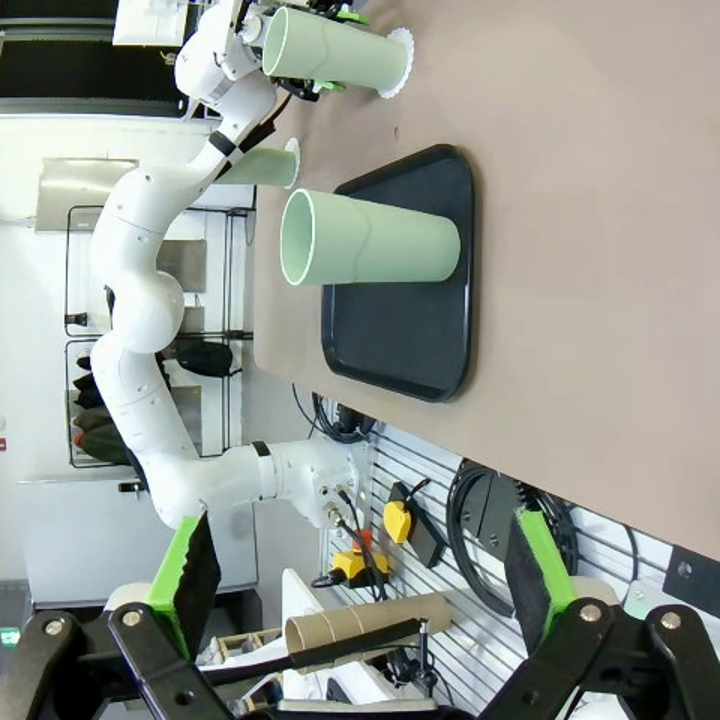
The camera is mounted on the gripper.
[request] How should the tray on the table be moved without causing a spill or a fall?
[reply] Lift off whatever is standing on it first, then hold the tray by its rim and keep it level.
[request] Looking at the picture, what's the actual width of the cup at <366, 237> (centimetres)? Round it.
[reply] 8 cm
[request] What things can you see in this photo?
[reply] I can see pale green cups, a tray, a table, a white robot arm, black cables, a cardboard tube and black gripper fingers with green edges.
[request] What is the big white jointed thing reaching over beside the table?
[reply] A robot arm
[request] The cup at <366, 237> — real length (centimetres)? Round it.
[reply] 17 cm
